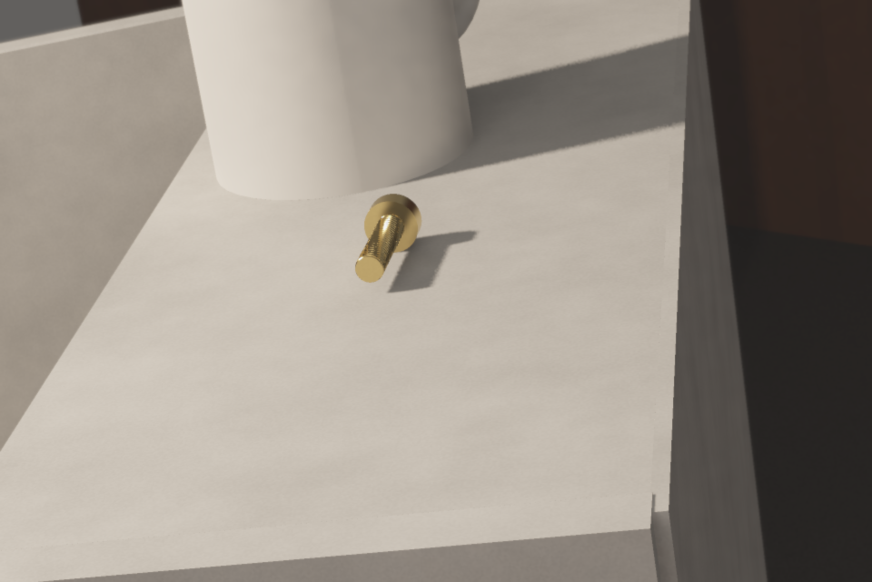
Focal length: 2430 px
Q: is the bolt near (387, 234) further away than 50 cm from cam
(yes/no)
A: yes
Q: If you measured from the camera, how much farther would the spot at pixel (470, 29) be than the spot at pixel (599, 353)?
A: 30.4 cm
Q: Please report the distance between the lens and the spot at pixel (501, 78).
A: 82.5 cm
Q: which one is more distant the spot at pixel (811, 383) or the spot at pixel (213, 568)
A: the spot at pixel (811, 383)
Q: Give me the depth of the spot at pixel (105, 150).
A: 99.6 cm
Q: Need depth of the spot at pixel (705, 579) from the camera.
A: 60.8 cm
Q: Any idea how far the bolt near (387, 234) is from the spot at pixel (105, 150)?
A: 35.9 cm
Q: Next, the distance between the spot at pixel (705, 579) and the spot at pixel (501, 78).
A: 26.4 cm
